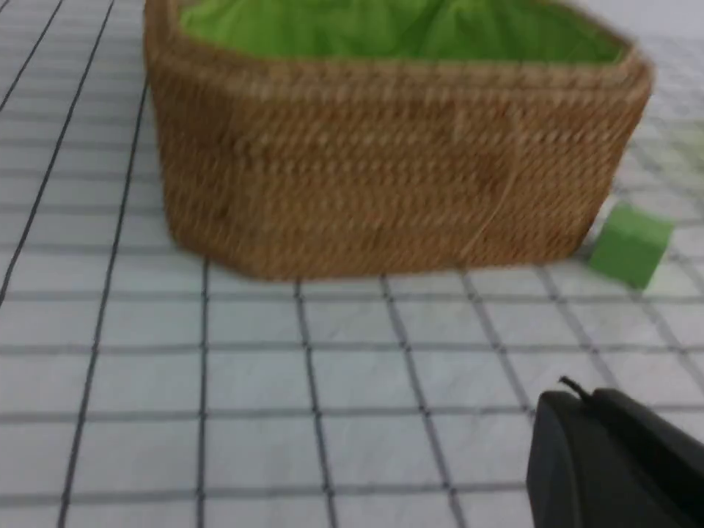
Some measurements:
> Does the spot at x=301, y=45 fall at a range of less than 20 cm from the camera?
A: No B: Yes
A: No
> Does the spot at x=606, y=138 fall at a range of less than 20 cm from the camera?
A: Yes B: No
B: No
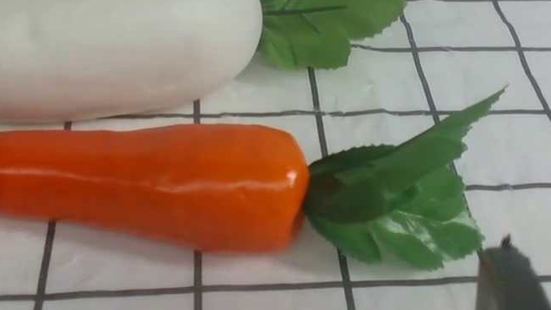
> Does the spot at x=346, y=121 fall at a range of less than 40 cm from the camera?
A: Yes B: No
A: Yes
> Does the spot at x=464, y=13 fall at a range of less than 50 cm from the camera?
A: No B: Yes
B: Yes
